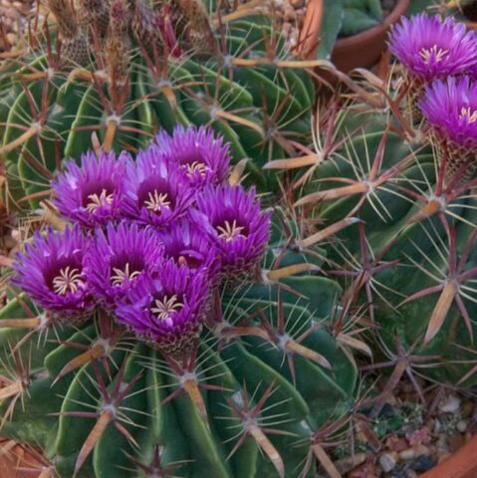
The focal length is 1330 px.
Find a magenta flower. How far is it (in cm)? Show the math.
Location: (167, 307)
Opposite edges: (134, 333), (206, 276)
Size in the image = sqrt((206 - 134)^2 + (333 - 276)^2) = 92 px
Real size: about 4.2 cm
Distance from the camera = focal length * real size / size in the image = 1330 * 4.2 / 92 = 60.7 cm
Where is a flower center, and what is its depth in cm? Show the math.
Location: (166, 307)
Opposite edges: (152, 313), (178, 301)
Size in the image = sqrt((178 - 152)^2 + (313 - 301)^2) = 29 px
Real size: about 1.3 cm
Distance from the camera = focal length * real size / size in the image = 1330 * 1.3 / 29 = 59.6 cm
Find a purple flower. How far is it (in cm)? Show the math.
Location: (235, 226)
Opposite edges: (221, 186), (250, 269)
Size in the image = sqrt((250 - 221)^2 + (269 - 186)^2) = 88 px
Real size: about 4.2 cm
Distance from the camera = focal length * real size / size in the image = 1330 * 4.2 / 88 = 63.5 cm
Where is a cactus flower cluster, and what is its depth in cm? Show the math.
Location: (146, 238)
Opposite edges: (27, 292), (252, 190)
Size in the image = sqrt((252 - 27)^2 + (292 - 190)^2) = 247 px
Real size: about 11.8 cm
Distance from the camera = focal length * real size / size in the image = 1330 * 11.8 / 247 = 63.5 cm
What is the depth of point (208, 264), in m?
0.62
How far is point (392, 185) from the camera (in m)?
0.71
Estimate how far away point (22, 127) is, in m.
0.79
